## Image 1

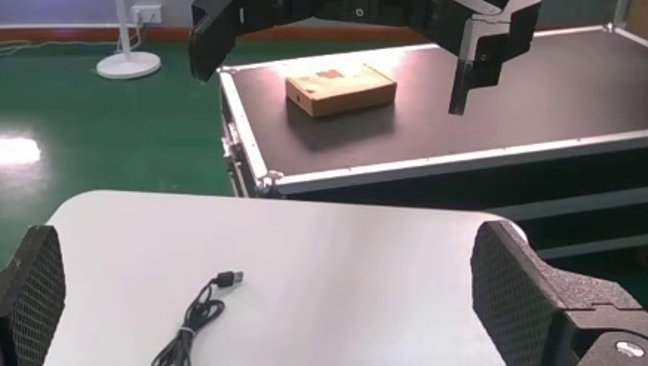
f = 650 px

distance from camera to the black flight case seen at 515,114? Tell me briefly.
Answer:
About 1.73 meters from the camera.
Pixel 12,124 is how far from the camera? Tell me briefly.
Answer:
The camera is 2.79 meters from pixel 12,124.
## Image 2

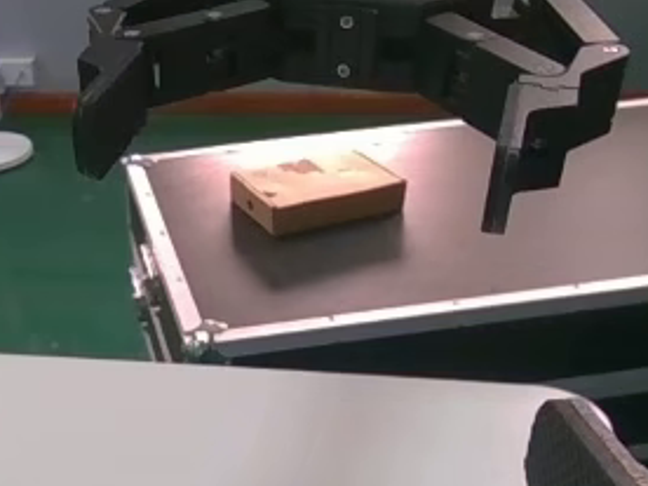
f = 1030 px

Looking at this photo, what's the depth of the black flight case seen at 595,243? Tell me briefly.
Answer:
About 1.72 meters.
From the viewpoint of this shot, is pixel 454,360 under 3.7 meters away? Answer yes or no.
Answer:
Yes
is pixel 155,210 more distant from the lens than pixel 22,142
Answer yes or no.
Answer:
No
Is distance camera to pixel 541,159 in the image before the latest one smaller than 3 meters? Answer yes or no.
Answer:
Yes
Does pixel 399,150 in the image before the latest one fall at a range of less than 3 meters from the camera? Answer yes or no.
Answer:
Yes
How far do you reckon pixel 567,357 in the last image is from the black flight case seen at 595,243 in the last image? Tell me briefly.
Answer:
0.22 meters
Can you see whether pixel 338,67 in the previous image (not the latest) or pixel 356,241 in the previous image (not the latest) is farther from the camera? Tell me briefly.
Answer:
Pixel 338,67 in the previous image (not the latest), by depth.
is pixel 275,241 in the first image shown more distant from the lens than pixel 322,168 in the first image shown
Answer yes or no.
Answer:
No
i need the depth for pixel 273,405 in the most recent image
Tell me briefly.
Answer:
Somewhere near 0.79 meters.
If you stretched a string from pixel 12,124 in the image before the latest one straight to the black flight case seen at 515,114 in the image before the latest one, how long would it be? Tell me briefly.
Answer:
My estimate is 2.18 meters.
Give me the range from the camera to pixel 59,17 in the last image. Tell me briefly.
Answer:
It's roughly 3.63 meters from the lens.
